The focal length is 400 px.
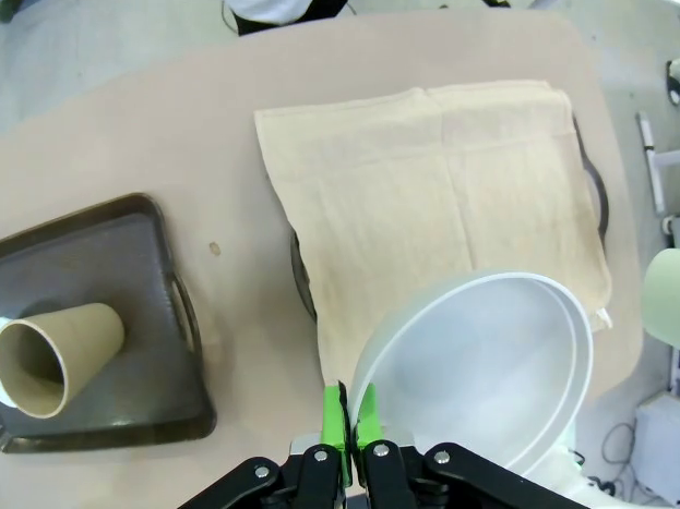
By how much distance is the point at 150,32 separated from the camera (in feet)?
3.60

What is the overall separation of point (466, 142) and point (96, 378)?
1.763 feet

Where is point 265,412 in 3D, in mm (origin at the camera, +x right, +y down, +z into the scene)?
(-89, 189, 444)

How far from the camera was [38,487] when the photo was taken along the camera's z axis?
37.4 centimetres

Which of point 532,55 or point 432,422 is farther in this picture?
point 532,55

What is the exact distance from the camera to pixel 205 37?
113.4cm

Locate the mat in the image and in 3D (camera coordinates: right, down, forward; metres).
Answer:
(428, 190), at (0.105, -0.077, 0.459)

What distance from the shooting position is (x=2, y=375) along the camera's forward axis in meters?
0.23

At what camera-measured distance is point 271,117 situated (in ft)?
1.39

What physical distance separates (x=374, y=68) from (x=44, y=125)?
41.2 cm

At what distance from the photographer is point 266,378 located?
0.44 metres

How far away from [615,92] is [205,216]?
5.693 feet

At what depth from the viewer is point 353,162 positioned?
1.446 ft

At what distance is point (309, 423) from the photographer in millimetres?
456

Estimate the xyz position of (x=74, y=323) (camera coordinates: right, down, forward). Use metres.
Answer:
(-0.238, 0.060, 0.297)

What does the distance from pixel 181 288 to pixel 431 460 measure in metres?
0.38

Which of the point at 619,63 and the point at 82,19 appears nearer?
the point at 82,19

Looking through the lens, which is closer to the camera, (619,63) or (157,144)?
(157,144)
